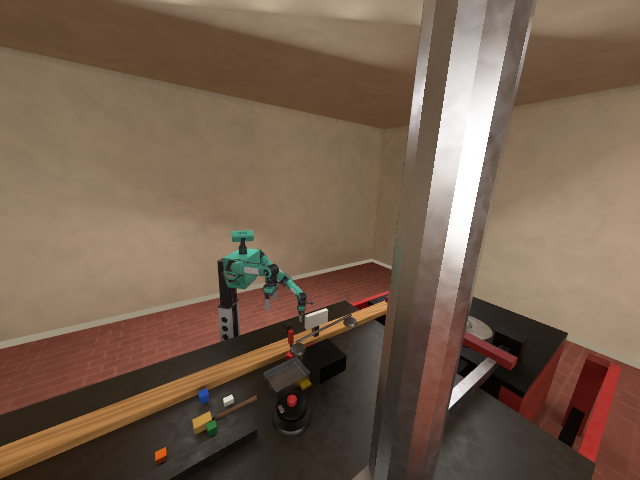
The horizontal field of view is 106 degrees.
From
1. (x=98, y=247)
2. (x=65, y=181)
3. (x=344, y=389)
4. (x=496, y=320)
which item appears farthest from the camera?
(x=98, y=247)

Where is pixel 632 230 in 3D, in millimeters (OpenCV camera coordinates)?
(4027, -122, 3092)

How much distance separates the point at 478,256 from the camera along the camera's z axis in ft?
2.247

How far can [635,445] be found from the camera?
2.135 m

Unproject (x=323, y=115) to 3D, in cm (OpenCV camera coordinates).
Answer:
(7.2, -257.4, 496.1)

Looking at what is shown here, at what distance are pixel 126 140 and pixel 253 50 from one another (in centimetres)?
226.6

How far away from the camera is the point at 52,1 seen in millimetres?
1868

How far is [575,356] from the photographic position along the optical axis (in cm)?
323.2

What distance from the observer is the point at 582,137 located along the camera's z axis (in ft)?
11.001

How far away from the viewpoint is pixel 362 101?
3976 mm

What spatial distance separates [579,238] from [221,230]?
5.630 m

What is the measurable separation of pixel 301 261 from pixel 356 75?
145.87 inches

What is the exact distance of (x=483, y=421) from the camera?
1.410 m

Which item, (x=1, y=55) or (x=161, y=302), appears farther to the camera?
(x=161, y=302)

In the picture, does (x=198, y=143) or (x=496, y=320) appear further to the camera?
(x=198, y=143)

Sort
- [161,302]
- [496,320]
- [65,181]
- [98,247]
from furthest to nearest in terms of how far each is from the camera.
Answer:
[161,302], [98,247], [65,181], [496,320]

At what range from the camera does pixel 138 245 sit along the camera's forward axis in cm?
370.3

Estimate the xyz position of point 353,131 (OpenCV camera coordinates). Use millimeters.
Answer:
(773, -2505, 5540)

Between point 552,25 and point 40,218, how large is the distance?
572.4cm

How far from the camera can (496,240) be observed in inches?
170.91

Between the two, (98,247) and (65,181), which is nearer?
(65,181)

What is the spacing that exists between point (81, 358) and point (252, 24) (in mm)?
4066

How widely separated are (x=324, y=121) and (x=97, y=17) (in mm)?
3657
